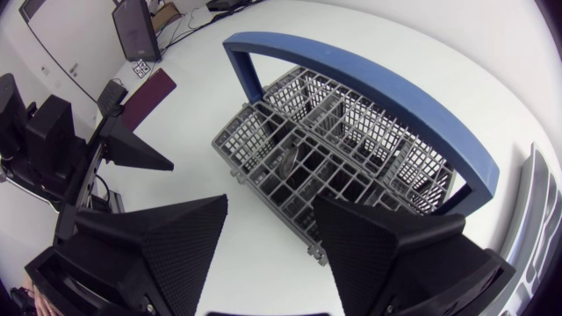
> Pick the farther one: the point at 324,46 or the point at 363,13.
point at 363,13
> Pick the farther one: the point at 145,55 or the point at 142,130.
point at 145,55
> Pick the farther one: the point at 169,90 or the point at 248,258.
point at 169,90
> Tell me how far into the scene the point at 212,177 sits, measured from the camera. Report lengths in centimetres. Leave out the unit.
33.7
